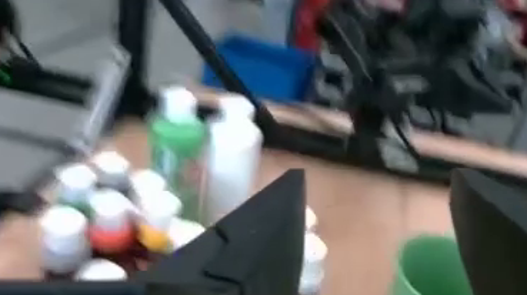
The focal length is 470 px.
### To narrow the gap to the white cap at pixel (112, 207), which vertical direction should the gripper move in the picture?
down

### quick one: in the image, would the larger white bottle go down or up to get to the white cap at pixel (112, 207)?
down

### I need the white cap at pixel (112, 207) at the larger white bottle. Do I move it left or right in the picture?
right

